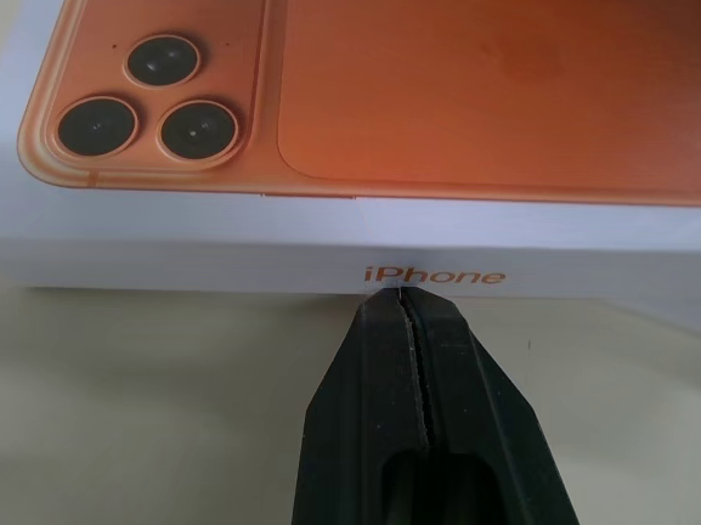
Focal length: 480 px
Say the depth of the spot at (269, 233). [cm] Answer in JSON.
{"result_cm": 8.3}
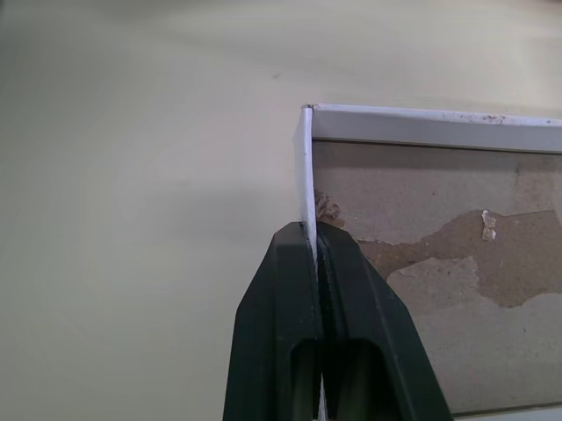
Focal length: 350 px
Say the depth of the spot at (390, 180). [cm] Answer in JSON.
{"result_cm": 11.7}
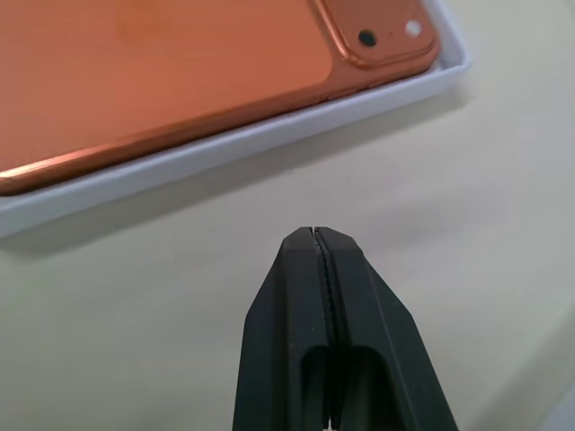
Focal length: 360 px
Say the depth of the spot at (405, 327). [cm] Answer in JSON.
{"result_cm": 6.3}
